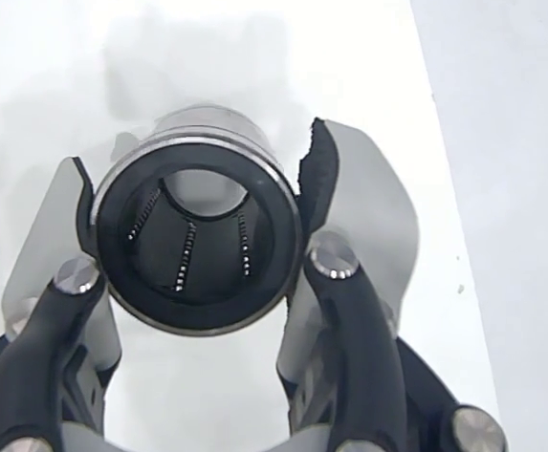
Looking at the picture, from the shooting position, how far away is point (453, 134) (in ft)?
2.747

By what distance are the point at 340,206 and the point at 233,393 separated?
147 millimetres

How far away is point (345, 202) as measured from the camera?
9.9cm

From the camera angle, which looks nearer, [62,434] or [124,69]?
[62,434]

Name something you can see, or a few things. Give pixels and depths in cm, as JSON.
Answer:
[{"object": "steel bearing", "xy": [195, 259], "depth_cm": 12.5}]

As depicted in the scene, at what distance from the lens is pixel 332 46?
0.169 metres

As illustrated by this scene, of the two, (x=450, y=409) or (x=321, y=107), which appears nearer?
(x=450, y=409)

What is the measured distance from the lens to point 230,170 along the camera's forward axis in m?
0.104

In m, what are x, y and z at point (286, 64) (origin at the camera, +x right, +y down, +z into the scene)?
(0.004, -0.061, 0.168)

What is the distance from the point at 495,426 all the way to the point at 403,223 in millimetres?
38

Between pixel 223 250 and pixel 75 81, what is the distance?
0.289ft

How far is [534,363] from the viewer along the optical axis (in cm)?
102.1

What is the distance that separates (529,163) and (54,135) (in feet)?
2.994

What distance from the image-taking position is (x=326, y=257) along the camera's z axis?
0.301 feet

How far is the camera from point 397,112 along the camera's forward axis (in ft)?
0.600

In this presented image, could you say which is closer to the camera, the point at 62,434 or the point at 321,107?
the point at 62,434

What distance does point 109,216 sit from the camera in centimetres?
10.3

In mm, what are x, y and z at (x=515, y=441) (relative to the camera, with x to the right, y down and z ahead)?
(511, 460, 1076)
